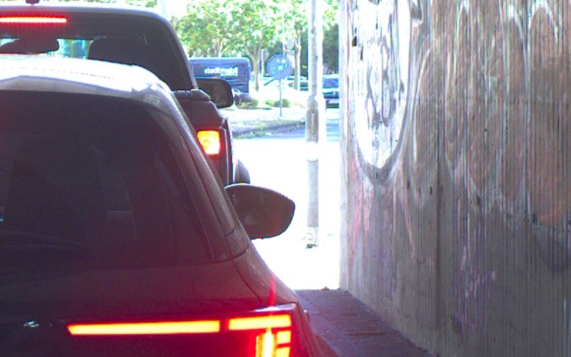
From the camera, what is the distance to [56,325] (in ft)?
14.1

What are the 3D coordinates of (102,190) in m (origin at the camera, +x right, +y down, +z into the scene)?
(-0.35, 0.02, 4.75)

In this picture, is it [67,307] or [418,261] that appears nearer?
[67,307]

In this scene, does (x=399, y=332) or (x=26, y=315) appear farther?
(x=399, y=332)

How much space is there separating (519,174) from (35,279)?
610 cm

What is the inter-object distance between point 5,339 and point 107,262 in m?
0.27

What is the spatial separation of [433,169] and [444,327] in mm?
896

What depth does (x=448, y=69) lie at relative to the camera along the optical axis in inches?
486

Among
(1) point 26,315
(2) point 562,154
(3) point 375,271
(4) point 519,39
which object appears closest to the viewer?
(1) point 26,315

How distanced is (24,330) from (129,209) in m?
0.37

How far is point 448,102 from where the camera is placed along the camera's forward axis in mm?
12334

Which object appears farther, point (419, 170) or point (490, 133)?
point (419, 170)

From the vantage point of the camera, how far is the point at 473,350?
11644 mm

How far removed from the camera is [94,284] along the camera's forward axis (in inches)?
176

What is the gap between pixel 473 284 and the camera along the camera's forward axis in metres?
11.6

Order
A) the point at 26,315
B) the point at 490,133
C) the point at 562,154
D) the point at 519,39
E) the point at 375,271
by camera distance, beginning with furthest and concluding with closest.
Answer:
the point at 375,271
the point at 490,133
the point at 519,39
the point at 562,154
the point at 26,315

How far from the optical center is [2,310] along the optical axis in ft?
14.3

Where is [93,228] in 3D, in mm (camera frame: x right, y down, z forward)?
(-354, 92, 4534)

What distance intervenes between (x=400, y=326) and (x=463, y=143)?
7.07 ft

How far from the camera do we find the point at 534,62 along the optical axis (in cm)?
1007

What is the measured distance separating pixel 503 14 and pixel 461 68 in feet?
3.62

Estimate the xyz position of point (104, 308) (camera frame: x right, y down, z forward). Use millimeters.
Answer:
(-326, 234, 4432)

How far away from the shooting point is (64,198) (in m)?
4.69
